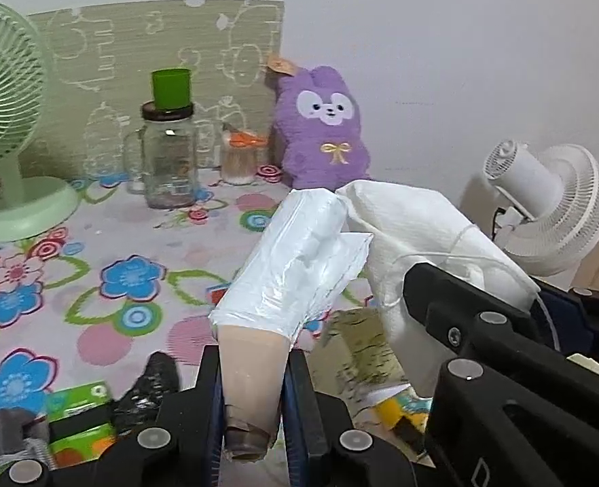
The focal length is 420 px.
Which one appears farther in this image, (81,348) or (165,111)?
(165,111)

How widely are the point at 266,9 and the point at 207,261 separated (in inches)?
16.03

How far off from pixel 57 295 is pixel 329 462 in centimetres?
40.5

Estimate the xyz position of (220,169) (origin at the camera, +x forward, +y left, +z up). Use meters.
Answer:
(0.682, 0.130, 0.124)

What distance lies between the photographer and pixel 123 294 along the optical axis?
0.40 m

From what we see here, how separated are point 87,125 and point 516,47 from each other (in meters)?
0.85

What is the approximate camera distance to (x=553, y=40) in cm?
74.7

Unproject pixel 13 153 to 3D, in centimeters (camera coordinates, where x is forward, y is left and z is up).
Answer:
(40.1, 33.3, 11.0)

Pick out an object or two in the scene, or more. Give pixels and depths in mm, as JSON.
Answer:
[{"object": "plastic-wrapped pack", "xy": [291, 272], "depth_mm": 124}, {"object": "green carton", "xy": [81, 414], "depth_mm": 251}]

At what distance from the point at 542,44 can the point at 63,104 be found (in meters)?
0.97

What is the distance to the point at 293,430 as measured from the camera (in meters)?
0.09

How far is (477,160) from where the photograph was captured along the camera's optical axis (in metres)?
0.86

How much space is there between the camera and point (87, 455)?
22.5cm

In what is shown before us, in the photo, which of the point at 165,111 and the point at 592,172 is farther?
the point at 592,172

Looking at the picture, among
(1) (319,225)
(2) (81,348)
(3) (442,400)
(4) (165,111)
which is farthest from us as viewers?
(4) (165,111)

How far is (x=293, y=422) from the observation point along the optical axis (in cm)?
8.9

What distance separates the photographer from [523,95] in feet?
2.63

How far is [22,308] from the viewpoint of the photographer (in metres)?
0.36
